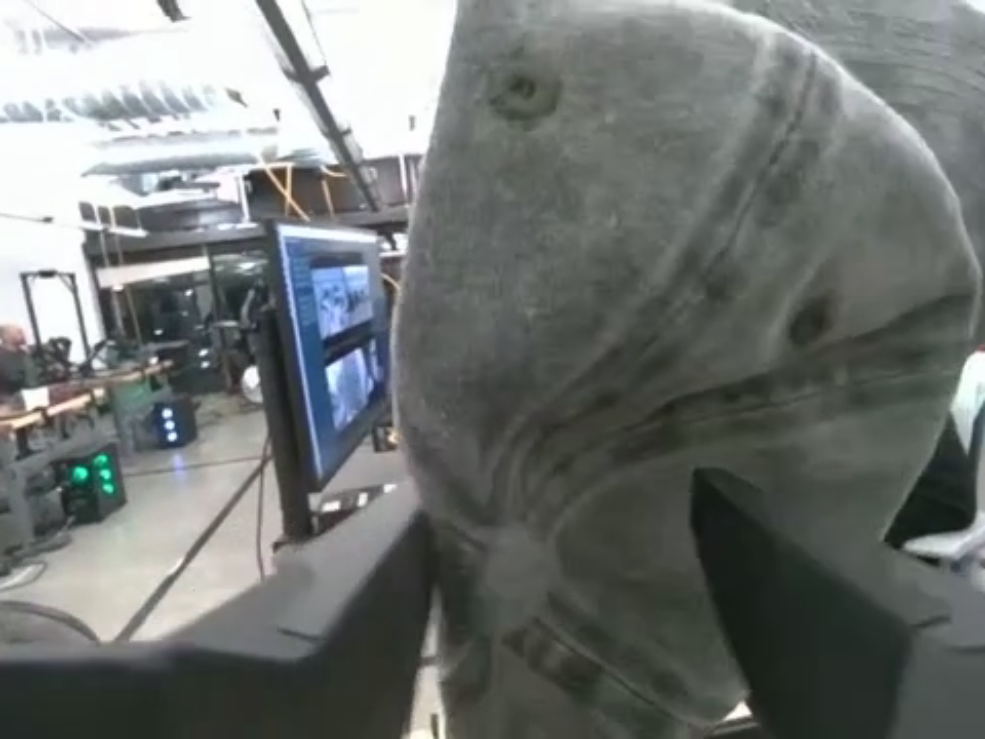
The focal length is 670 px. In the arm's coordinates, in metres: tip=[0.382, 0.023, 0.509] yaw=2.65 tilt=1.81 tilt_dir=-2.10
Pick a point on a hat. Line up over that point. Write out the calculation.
Hat: pixel (696, 308)
Spot straight below the gripper: (579, 653)
Offset right in the image ≈ 0.021 m
Offset up in the image ≈ -0.018 m (measured parallel to the ground, though from here the point appears above the landing spot)
Image right, in the arm's axes = (cos(yaw), sin(yaw)) = (cos(2.65), sin(2.65)) = (-0.882, 0.472)
Image up, in the arm's axes = (-sin(yaw), cos(yaw)) = (-0.472, -0.882)
Move = offset right * image right + offset up * image up = 0.021 * (-0.882, 0.472) + (-0.018) * (-0.472, -0.882) = (-0.010, 0.026) m
New position = tip + move = (0.382, 0.023) + (-0.010, 0.026) = (0.372, 0.049) m
Length of the move = sqrt((-0.010)^2 + 0.026^2) = 0.028 m
Lined up to begin with (within 0.02 m)? 0.028 >= 0.02, so no
